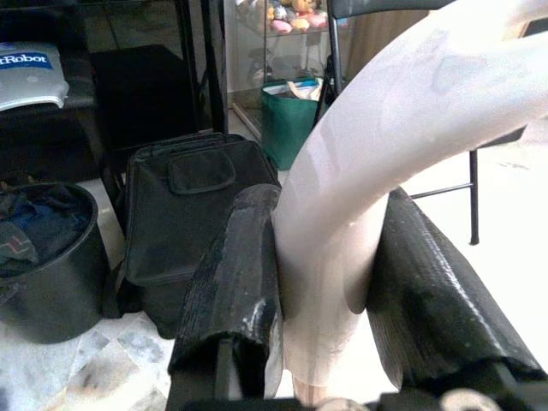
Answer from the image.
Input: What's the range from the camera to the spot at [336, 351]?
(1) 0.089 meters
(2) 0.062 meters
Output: (1) 0.089 meters
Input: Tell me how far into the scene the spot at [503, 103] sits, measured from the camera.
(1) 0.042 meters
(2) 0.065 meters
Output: (2) 0.065 meters
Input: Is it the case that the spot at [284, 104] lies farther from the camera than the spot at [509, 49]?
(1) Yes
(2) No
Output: (1) Yes
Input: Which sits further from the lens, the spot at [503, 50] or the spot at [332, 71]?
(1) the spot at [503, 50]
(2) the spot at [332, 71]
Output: (2) the spot at [332, 71]
